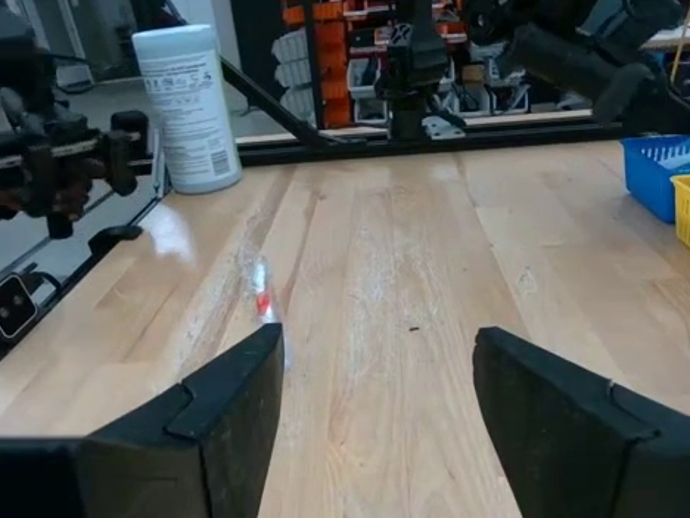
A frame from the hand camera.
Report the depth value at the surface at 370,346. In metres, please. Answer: around 0.351 m
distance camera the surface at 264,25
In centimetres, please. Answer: around 314.5 cm
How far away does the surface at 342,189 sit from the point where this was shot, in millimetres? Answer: around 621 mm
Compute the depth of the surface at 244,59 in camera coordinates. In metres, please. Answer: around 3.435 m
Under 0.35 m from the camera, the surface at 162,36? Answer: no
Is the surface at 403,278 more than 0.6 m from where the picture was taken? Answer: no
